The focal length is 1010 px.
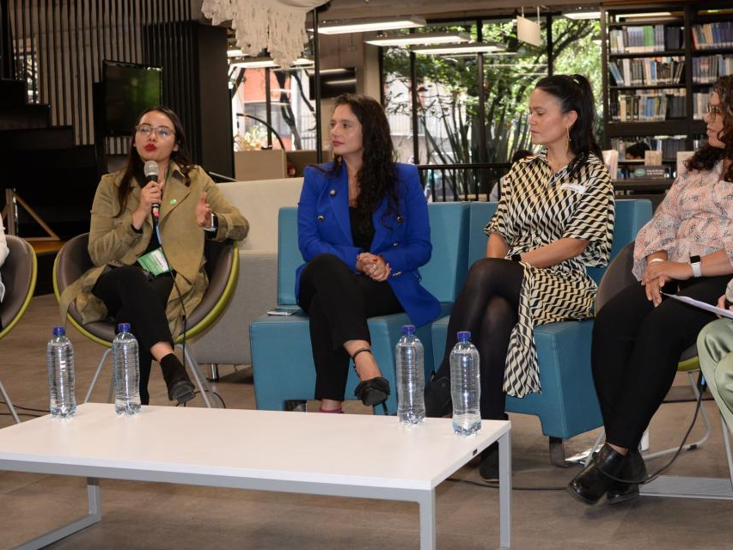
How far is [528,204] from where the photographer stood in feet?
10.9

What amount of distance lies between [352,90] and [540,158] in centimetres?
1195

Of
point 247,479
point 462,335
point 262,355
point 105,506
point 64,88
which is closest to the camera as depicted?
point 247,479

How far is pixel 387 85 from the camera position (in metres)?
15.4

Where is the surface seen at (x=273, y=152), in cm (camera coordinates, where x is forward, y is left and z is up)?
(1158, 106, 140)

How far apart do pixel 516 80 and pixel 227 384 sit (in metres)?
10.7

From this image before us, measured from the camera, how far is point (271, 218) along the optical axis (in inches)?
186

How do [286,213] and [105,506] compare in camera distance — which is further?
[286,213]

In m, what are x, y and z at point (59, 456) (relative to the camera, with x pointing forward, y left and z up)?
(2.15, 0.65, -0.39)

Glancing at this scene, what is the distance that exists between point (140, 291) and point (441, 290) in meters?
1.06

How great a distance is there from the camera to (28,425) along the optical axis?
2545 millimetres

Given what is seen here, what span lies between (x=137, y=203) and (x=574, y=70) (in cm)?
1128

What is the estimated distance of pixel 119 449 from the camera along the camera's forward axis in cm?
220

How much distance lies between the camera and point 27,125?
364 inches

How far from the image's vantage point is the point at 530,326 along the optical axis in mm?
3027

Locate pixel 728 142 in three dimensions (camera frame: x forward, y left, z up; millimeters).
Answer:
(2913, -1052, 386)

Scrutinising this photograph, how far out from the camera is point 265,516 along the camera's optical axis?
2.81 metres

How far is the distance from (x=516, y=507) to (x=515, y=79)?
12.3 meters

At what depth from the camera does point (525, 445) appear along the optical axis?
3.49 m

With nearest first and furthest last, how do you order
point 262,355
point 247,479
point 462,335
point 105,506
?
point 247,479 → point 462,335 → point 105,506 → point 262,355

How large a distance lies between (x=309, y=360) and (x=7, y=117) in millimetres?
6882

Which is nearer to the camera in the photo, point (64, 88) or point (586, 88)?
point (586, 88)

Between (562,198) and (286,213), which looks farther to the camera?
(286,213)
